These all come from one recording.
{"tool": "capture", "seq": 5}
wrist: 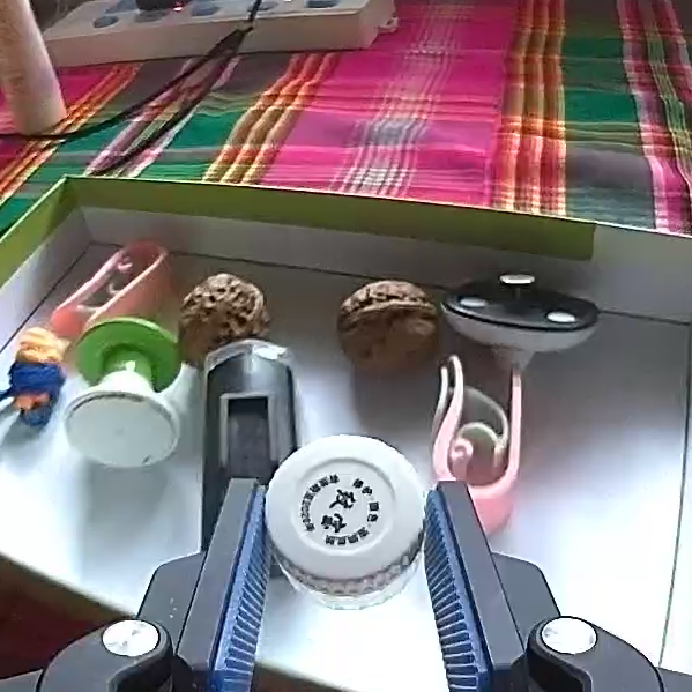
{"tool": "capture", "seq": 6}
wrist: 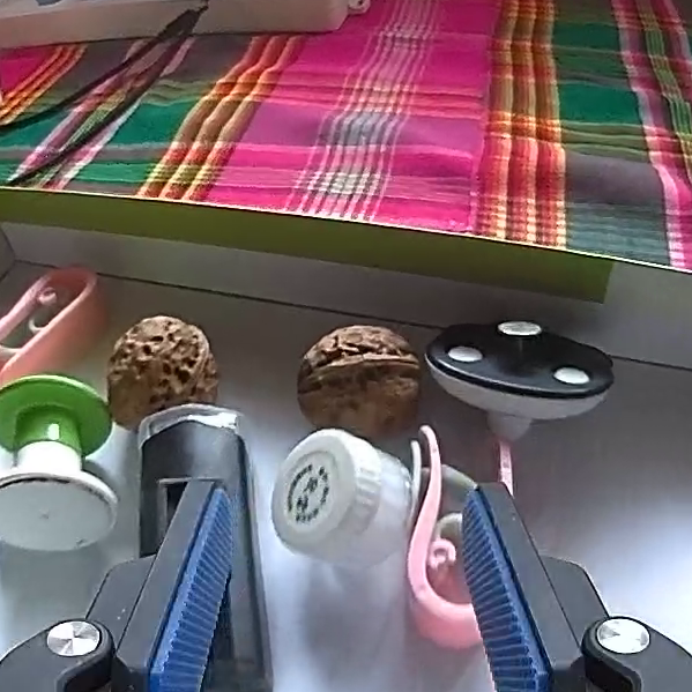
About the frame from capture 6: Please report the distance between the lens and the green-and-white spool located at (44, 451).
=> Close to 6.0 in.
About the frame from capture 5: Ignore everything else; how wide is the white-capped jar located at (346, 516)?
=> Close to 1.0 in.
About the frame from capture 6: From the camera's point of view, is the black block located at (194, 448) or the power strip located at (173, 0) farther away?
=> I'd go with the power strip.
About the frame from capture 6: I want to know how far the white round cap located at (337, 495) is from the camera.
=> Close to 5.5 in.
